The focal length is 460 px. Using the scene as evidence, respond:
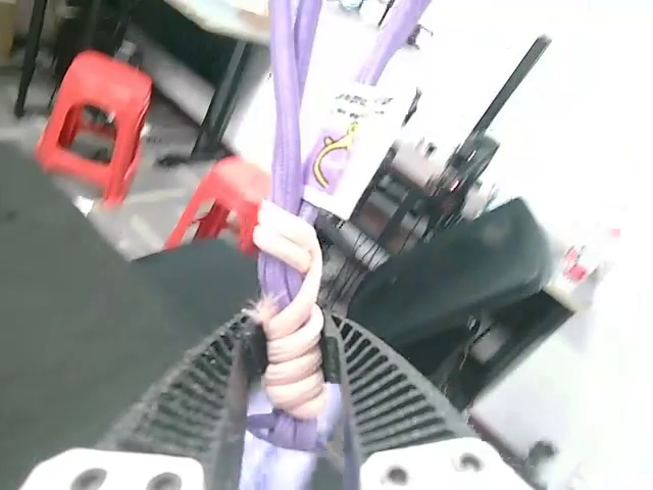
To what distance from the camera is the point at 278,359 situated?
0.123 m

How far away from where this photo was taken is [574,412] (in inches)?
64.76

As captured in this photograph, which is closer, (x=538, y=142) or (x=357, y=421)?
(x=357, y=421)

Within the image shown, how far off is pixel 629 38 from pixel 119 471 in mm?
2001

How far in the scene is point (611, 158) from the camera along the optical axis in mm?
1635

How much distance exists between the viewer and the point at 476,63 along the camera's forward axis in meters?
1.866

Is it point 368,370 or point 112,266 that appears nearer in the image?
point 368,370

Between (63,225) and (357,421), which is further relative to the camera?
(63,225)

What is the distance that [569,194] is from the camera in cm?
172.0

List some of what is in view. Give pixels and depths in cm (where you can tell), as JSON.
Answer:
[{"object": "purple pouch", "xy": [285, 133], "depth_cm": 12.4}, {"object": "white tag", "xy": [352, 138]}]

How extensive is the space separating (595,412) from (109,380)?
5.577 ft

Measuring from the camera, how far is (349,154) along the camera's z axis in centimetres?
12.3

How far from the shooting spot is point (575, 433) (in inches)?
64.15

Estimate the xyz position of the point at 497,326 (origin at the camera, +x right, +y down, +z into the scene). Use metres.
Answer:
(0.658, 0.325, 1.733)

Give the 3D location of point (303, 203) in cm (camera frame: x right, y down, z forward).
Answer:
(-0.5, -1.0, 12.9)

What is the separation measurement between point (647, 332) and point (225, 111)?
205.3cm

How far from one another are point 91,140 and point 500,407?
1959mm

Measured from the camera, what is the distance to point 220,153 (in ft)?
8.272
